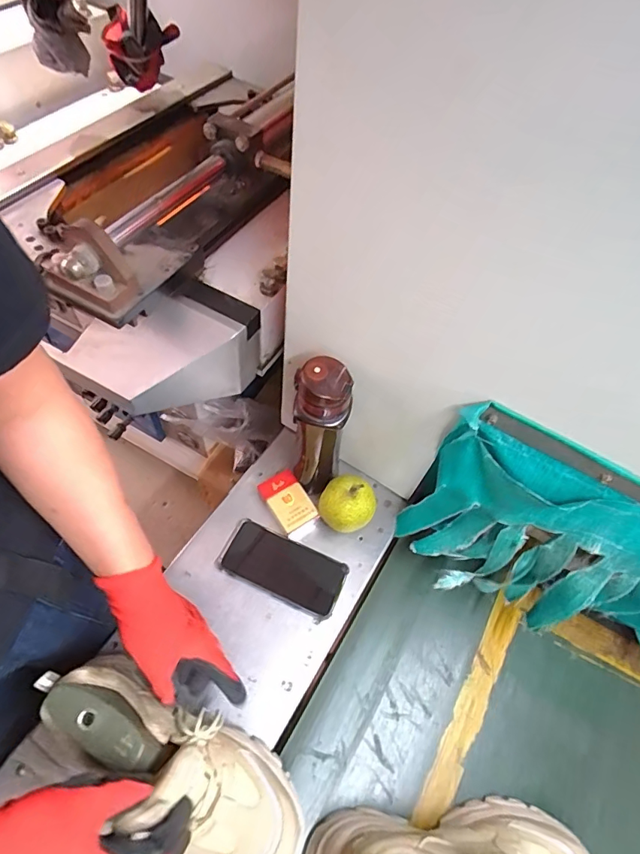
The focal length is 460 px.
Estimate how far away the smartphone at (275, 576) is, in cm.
62.1
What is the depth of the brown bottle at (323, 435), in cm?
60.4
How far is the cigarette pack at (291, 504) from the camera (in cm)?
66.1
